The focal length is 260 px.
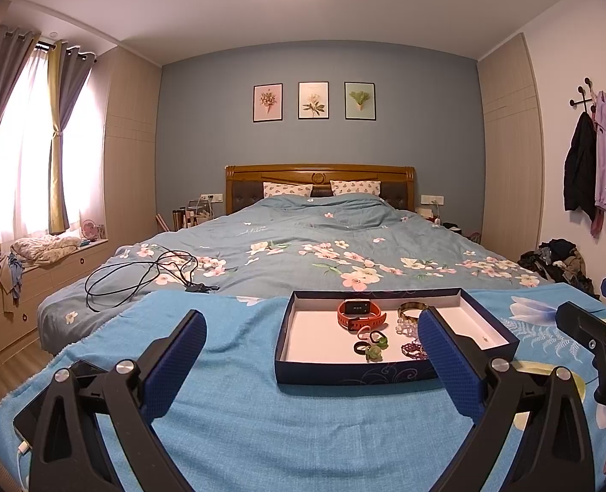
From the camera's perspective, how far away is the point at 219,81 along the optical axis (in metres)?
2.262

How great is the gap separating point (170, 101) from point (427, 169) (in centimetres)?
285.1

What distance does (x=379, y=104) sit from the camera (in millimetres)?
2176

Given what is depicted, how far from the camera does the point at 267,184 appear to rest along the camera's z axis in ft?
7.548

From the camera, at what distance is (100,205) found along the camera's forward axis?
1.841 meters

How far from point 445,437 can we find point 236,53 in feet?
10.161

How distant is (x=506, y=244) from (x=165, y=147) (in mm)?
3617

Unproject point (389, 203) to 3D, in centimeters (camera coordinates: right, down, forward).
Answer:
(77.6, -38.1, 224.4)

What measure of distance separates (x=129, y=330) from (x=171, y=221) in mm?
2683

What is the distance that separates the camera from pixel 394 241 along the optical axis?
124.1cm

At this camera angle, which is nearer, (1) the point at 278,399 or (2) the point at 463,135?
(1) the point at 278,399

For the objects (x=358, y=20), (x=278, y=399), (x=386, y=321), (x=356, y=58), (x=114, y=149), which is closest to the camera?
(x=278, y=399)

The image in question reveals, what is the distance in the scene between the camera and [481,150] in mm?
2142

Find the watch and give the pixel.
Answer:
(359,313)

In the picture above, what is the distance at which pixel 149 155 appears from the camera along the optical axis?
7.905ft

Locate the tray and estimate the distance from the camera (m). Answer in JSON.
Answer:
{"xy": [351, 377], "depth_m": 0.242}

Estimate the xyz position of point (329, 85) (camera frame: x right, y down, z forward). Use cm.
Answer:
(24.3, -154.0, 218.0)

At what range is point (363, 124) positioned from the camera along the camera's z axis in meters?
2.245

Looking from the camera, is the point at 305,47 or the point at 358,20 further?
the point at 305,47
